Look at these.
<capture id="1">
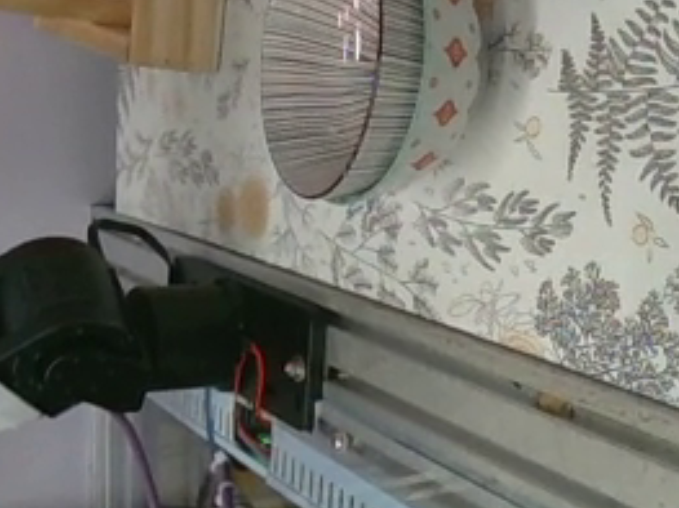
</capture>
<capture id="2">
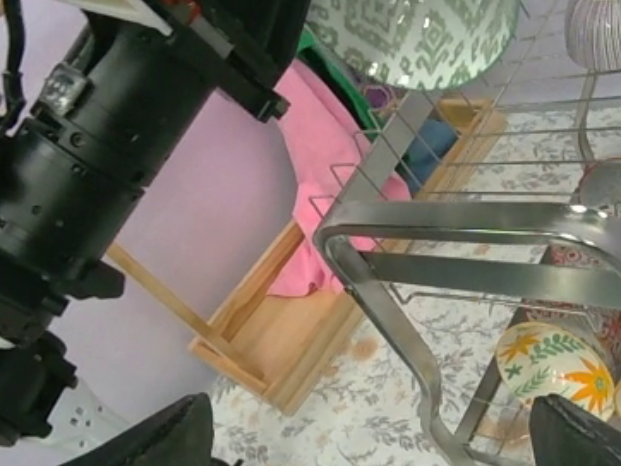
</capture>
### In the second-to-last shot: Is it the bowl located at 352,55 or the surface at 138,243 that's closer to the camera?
the bowl located at 352,55

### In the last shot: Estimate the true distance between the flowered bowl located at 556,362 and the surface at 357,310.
About 34.9 cm apart.

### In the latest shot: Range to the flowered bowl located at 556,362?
It's roughly 63.8 cm from the lens.

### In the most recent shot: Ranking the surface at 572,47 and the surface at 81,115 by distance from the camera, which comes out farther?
The surface at 572,47, I'd say.

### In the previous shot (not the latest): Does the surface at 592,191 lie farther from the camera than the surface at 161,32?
no

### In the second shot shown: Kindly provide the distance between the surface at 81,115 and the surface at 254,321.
About 82.2 cm.

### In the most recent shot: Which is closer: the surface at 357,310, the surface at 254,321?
It's the surface at 357,310.

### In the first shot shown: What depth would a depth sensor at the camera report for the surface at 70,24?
Close to 74.4 cm.

